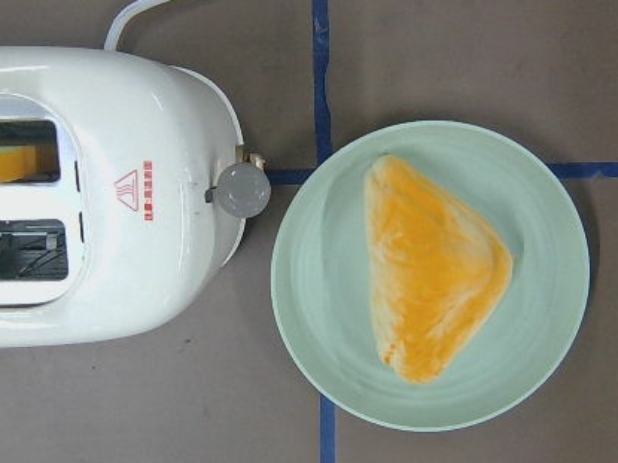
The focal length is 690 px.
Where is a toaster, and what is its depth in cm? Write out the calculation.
Position in the image: (90, 249)
Endpoints: (37, 48), (37, 344)
Apparent size = 344 − 48 = 296 px
Real size ≈ 12.6 cm
Depth = focal length × real size / apparent size = 690 × 12.6 / 296 = 29.4 cm
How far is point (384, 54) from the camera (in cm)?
43.4
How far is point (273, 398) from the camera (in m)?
0.471
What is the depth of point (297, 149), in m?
0.444
